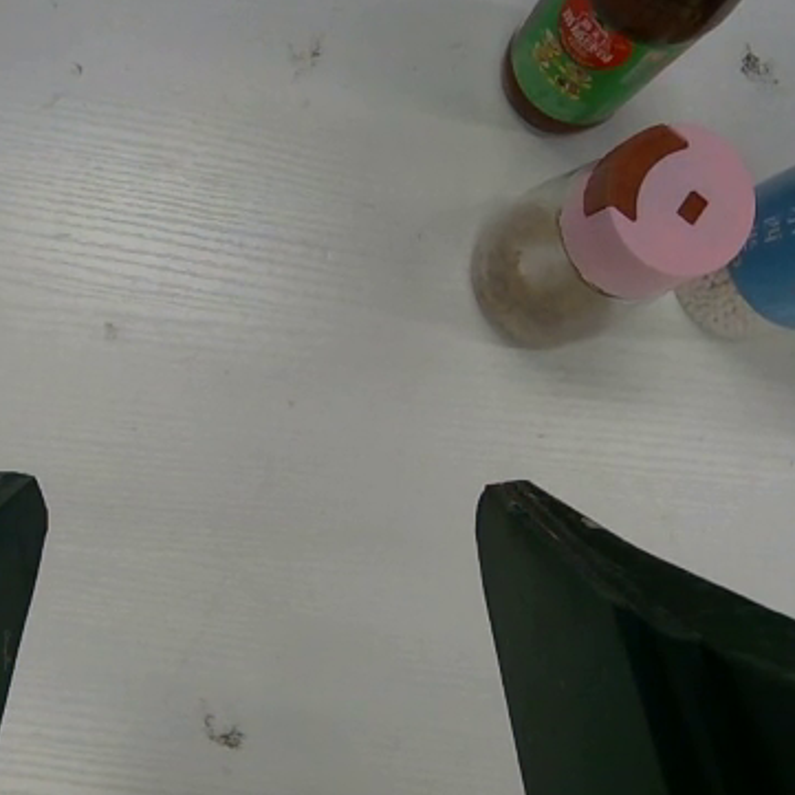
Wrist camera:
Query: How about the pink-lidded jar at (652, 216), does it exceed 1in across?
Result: Yes.
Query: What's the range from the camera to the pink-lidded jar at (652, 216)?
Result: Approx. 0.246m.
